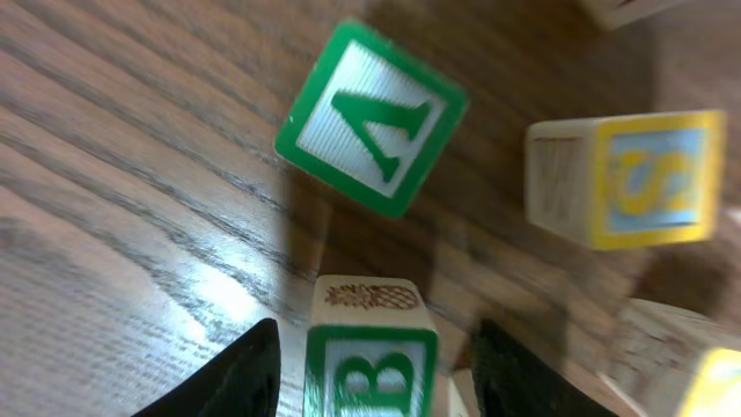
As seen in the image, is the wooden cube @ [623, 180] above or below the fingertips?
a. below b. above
b
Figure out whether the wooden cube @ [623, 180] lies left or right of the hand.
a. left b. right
b
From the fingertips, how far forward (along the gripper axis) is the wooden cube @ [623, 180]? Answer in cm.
0.7 centimetres
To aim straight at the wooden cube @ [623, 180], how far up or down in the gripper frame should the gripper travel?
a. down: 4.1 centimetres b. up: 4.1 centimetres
b
